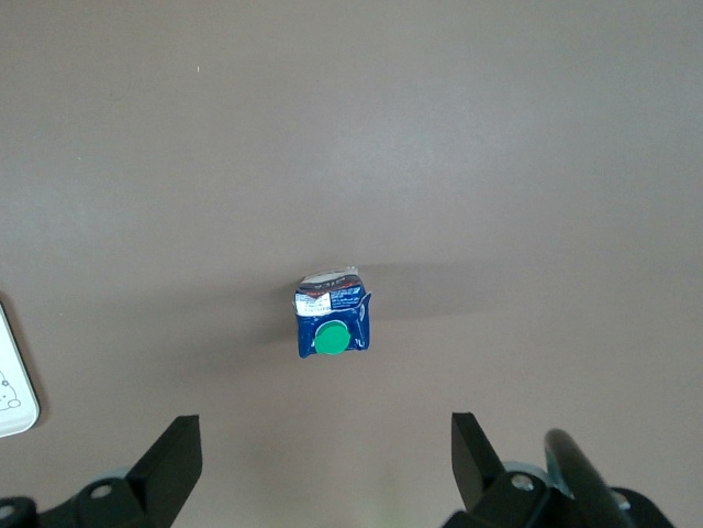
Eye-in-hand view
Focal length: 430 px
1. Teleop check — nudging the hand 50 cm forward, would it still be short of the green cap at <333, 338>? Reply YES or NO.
NO
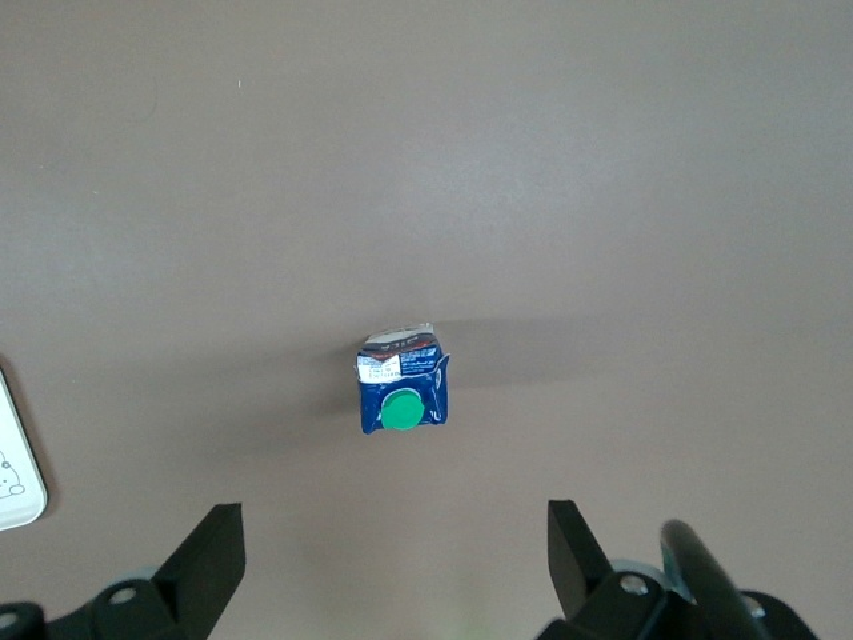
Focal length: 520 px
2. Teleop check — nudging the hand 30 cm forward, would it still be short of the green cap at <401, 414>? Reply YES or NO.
NO
